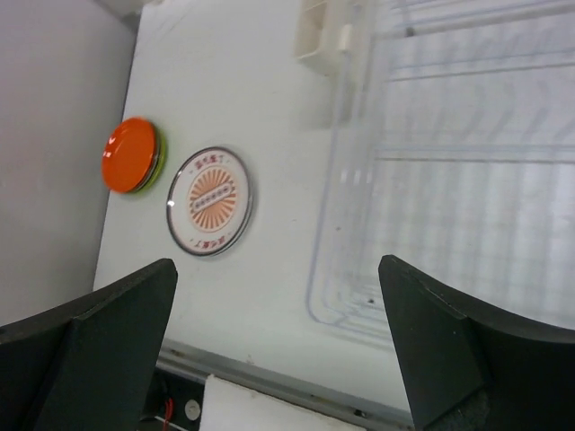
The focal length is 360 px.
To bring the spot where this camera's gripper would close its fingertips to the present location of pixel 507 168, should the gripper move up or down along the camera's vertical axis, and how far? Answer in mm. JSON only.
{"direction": "up", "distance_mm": 74}

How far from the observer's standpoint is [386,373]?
1.384 ft

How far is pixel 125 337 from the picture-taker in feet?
0.339

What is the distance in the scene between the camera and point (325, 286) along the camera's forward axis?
1.563ft

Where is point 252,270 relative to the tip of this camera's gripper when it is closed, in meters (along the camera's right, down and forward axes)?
(-0.049, 0.060, 0.388)

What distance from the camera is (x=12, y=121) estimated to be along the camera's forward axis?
669mm

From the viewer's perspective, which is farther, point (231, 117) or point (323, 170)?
point (231, 117)

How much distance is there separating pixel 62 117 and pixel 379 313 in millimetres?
747

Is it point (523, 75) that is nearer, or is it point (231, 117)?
point (523, 75)

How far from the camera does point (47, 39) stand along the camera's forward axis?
72.4 centimetres

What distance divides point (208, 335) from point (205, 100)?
0.412m

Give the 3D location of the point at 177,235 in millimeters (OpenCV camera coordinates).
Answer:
(-188, 30, 597)

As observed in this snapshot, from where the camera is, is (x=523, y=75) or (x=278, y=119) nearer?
(x=523, y=75)

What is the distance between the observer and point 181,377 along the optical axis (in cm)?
56.8

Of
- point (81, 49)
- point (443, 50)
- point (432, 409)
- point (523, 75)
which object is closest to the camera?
point (432, 409)

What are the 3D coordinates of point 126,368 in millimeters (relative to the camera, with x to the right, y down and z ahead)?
(-48, 45, 104)

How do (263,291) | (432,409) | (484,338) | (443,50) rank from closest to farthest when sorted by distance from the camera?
1. (484,338)
2. (432,409)
3. (443,50)
4. (263,291)

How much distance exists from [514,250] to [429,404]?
0.345 meters

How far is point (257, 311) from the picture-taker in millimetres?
522

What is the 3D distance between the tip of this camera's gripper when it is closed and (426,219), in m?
0.325

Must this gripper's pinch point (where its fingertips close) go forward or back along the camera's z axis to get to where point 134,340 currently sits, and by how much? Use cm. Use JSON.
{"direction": "back", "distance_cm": 4.0}

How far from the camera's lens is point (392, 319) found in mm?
133

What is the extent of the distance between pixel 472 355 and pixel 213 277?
52.9 centimetres

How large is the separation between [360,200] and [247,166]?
0.201 metres

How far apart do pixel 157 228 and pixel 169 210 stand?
0.205 feet

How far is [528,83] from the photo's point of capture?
392 mm

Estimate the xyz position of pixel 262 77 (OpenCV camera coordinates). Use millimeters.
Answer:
(-44, -234, 589)
